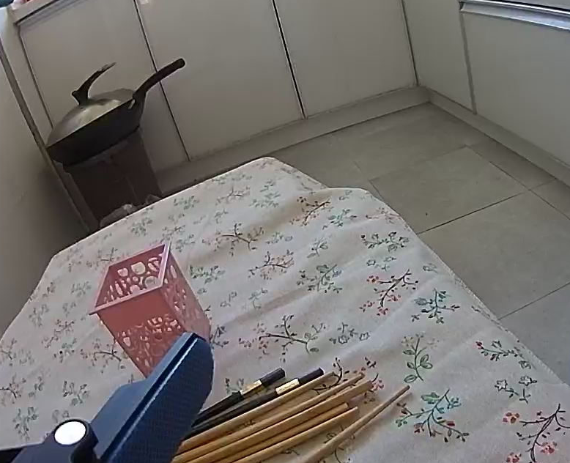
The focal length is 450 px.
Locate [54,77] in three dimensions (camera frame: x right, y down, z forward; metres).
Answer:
(-0.756, -0.459, 1.239)

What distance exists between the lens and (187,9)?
1218 millimetres

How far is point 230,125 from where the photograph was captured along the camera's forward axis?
143.1 centimetres

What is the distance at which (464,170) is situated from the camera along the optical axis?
1054 millimetres

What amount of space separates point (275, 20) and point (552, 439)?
4.320 feet

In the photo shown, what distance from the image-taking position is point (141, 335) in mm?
384

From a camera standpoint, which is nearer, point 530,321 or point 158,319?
point 158,319

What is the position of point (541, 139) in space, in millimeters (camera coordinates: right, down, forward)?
(538, -198, 836)

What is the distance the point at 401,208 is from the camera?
1006 millimetres

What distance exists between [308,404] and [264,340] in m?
0.094

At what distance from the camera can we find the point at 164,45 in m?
1.262

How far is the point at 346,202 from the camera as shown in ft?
1.906

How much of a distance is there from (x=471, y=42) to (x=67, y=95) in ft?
3.914

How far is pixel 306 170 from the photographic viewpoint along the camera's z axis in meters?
1.336

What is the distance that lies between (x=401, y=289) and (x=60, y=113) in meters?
1.296

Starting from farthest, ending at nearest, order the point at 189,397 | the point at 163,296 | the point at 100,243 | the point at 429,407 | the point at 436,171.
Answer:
1. the point at 436,171
2. the point at 100,243
3. the point at 163,296
4. the point at 429,407
5. the point at 189,397

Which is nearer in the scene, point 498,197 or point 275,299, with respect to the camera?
point 275,299

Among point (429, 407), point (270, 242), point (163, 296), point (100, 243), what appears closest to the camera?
point (429, 407)

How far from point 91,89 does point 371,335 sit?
1214 mm

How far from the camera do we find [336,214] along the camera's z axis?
1.837 feet

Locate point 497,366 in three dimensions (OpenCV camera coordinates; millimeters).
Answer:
(154, 104, 300)

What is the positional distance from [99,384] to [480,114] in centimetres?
106.7

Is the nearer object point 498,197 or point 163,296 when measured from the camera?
point 163,296
